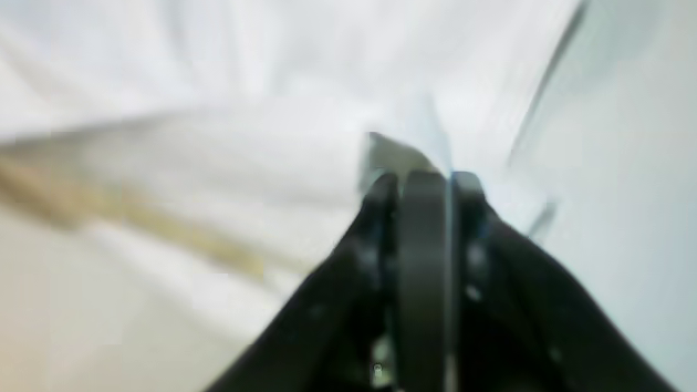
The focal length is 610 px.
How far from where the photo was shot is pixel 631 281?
0.604ft

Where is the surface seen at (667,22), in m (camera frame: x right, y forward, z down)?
(0.109, 0.197, -0.061)

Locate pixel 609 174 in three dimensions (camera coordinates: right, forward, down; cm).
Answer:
(8.7, 19.3, -0.8)

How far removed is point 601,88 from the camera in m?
0.198

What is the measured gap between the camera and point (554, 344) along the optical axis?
2.75 inches

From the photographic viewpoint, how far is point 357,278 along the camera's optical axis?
0.090 m

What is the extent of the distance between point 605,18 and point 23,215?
211mm

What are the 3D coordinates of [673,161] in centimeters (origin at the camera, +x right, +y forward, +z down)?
(10.9, 18.9, -1.3)

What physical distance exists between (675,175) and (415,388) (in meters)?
0.141

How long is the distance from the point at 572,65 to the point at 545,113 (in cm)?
1.9

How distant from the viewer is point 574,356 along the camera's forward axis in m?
0.067

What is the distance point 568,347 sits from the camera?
0.069 m

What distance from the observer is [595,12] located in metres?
0.203

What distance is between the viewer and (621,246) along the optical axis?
187mm

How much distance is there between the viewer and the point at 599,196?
0.192 metres
